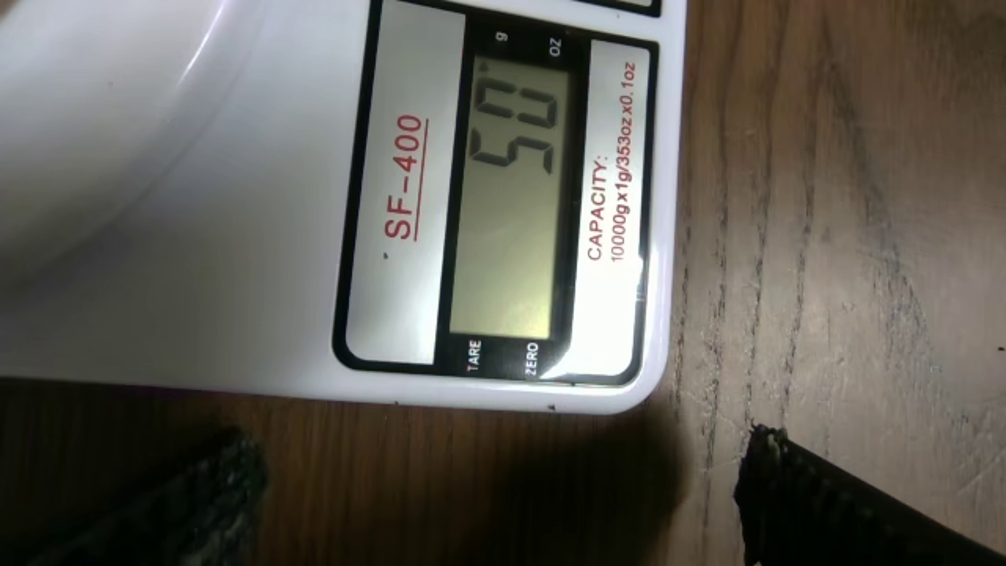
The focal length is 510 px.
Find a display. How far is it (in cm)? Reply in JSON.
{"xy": [519, 131], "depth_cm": 9.7}
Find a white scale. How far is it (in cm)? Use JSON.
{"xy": [340, 189], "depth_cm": 9.0}
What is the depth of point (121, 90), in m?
0.073
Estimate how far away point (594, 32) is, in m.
0.101
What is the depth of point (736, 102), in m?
0.120
